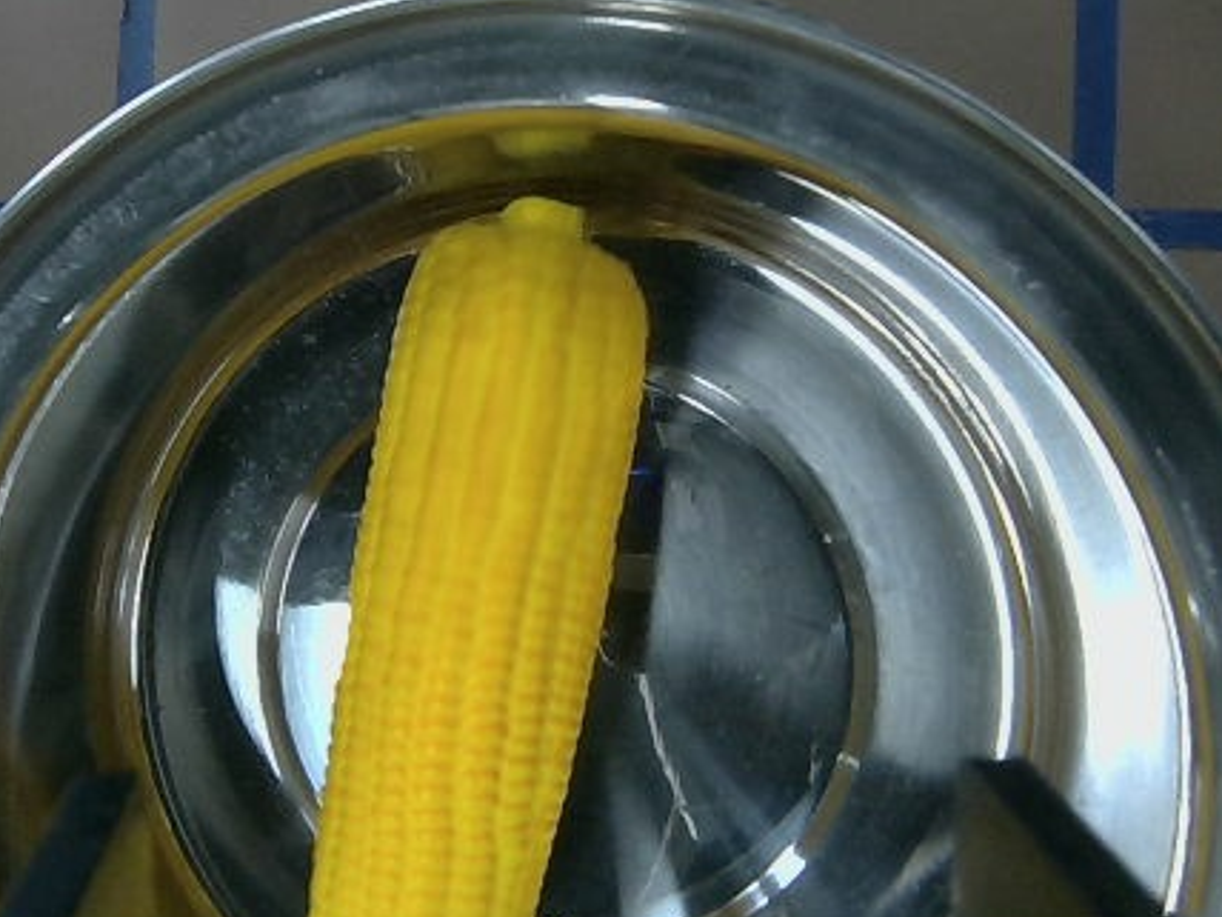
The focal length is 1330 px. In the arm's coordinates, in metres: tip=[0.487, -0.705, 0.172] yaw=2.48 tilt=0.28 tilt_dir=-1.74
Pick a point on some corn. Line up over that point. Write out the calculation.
Corn: at (512, 392)
Going straight down, the gripper lands at: (577, 694)
Offset right in the picture ≈ -0.009 m
Offset up in the picture ≈ 0.054 m
Picture right, in the arm's axes = (cos(yaw), sin(yaw)) = (cos(2.48), sin(2.48)) = (-0.789, 0.614)
Picture up, in the arm's axes = (-sin(yaw), cos(yaw)) = (-0.614, -0.789)
Move = offset right * picture right + offset up * picture up = -0.009 * (-0.789, 0.614) + 0.054 * (-0.614, -0.789) = (-0.026, -0.048) m
Goal = tip + move = (0.487, -0.705) + (-0.026, -0.048) = (0.461, -0.753) m
Length of the move = sqrt((-0.026)^2 + (-0.048)^2) = 0.055 m
Lined up to begin with (within 0.02 m)? 0.055 >= 0.02, so no
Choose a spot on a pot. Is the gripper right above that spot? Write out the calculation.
Pot: at (983, 507)
Going straight down, the gripper lands at: (577, 694)
Offset right in the picture ≈ 0.078 m
Offset up in the picture ≈ 0.033 m
Picture right, in the arm's axes = (cos(yaw), sin(yaw)) = (cos(2.48), sin(2.48)) = (-0.789, 0.614)
Picture up, in the arm's axes = (-sin(yaw), cos(yaw)) = (-0.614, -0.789)
Move = offset right * picture right + offset up * picture up = 0.078 * (-0.789, 0.614) + 0.033 * (-0.614, -0.789) = (-0.082, 0.022) m
Goal = tip + move = (0.487, -0.705) + (-0.082, 0.022) = (0.405, -0.683) m
Length of the move = sqrt((-0.082)^2 + 0.022^2) = 0.085 m
Lined up (within 0.02 m)? 0.085 >= 0.02, so no
